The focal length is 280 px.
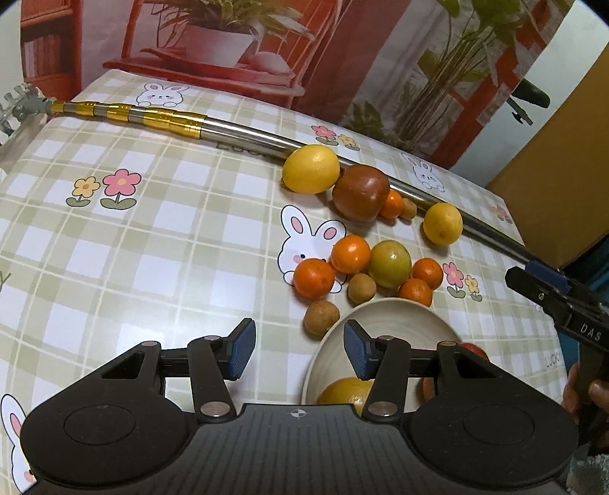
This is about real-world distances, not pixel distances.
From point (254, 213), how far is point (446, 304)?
245mm

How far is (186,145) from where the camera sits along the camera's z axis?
28.8 cm

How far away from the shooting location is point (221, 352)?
3.80 inches

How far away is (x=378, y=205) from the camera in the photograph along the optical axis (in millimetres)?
287

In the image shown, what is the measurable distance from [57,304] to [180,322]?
4.20 inches

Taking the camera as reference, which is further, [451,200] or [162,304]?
[451,200]

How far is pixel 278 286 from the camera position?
9.43 inches

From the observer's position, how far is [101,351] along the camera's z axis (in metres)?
0.159

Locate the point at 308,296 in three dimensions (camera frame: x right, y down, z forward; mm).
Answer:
(8, 32, 231)

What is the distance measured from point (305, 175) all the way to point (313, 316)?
0.141 meters

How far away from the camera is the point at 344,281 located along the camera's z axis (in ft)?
0.878

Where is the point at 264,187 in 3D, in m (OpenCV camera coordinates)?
(-0.035, -0.074, 0.294)

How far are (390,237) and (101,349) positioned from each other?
0.316 m

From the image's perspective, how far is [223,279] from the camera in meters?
0.225

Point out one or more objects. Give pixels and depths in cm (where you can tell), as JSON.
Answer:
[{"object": "green-yellow fruit", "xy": [391, 263], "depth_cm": 25.6}, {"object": "red fruit", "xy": [472, 349]}, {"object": "yellow fruit", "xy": [344, 390], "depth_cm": 17.0}, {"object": "dark red apple", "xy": [361, 192], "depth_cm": 27.8}, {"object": "long metal pole", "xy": [243, 131], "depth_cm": 29.9}, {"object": "cream bowl", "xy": [384, 316], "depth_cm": 24.5}]

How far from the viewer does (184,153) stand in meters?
0.282

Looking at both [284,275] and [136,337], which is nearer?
[136,337]

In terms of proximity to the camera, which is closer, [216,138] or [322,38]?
[216,138]
